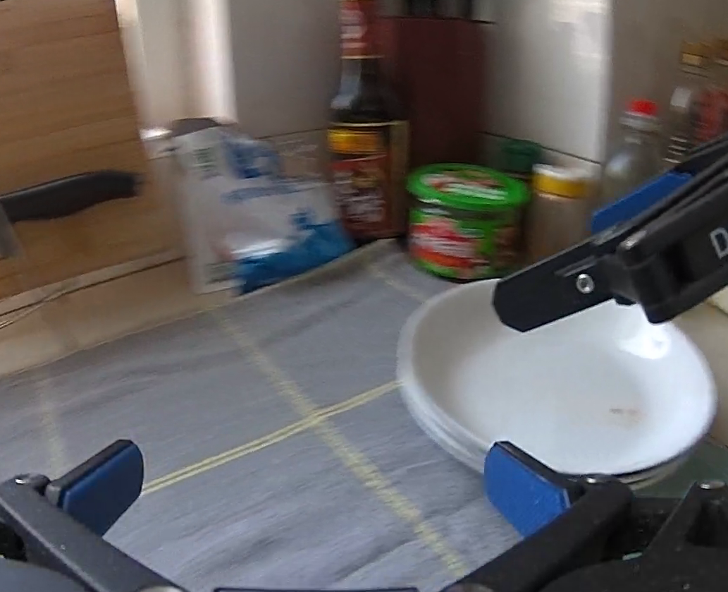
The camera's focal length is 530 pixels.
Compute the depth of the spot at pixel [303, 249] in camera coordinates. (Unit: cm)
~43.3 centimeters

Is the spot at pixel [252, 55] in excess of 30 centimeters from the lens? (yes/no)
yes

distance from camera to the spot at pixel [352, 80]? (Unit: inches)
~17.3 inches

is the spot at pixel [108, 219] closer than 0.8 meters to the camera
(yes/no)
yes

